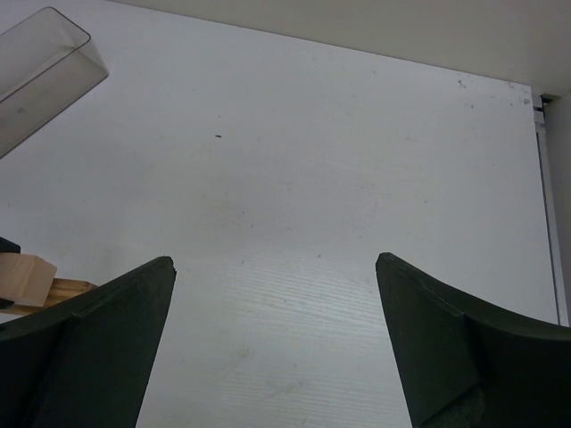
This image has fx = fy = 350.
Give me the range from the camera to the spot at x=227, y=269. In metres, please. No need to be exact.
roughly 0.39 metres

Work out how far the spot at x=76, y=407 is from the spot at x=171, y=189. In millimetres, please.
roughly 357 millimetres

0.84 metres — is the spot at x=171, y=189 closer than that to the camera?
yes

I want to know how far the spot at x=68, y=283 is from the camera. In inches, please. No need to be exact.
roughly 11 inches

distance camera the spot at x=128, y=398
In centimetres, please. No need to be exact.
roughly 11 centimetres

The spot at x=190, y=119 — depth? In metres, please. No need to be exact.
roughly 0.45 metres

